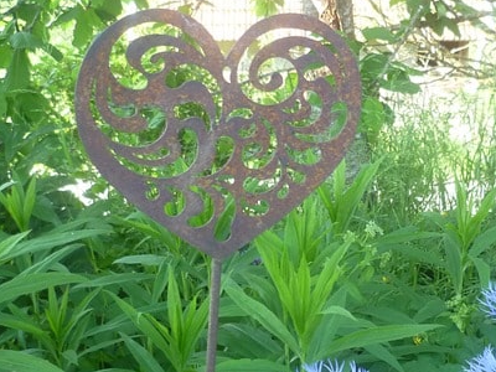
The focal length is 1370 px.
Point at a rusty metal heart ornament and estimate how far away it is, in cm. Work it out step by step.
Position in the image: (217, 120)
Edges: (78, 120), (356, 118)
Apparent size = √((356 - 78)² + (120 - 118)²) = 278 px
Real size ≈ 17.8 cm
Distance = focal length · real size / apparent size = 1370 · 17.8 / 278 = 87.7 cm
